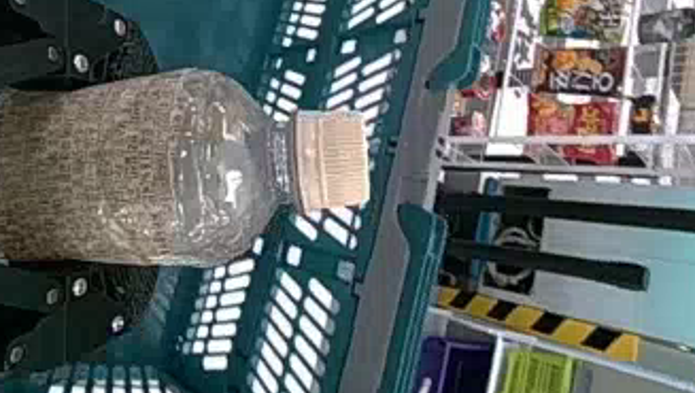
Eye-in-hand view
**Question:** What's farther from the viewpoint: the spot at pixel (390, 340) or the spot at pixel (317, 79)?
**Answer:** spot at pixel (317, 79)

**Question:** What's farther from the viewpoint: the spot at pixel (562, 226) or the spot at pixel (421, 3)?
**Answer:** spot at pixel (562, 226)

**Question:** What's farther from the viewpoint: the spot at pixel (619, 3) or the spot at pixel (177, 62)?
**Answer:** spot at pixel (619, 3)

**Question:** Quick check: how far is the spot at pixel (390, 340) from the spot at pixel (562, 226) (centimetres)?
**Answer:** 194.6

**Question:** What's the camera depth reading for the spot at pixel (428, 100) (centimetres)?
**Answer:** 29.4

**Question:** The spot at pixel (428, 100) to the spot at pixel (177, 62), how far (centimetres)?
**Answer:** 23.7

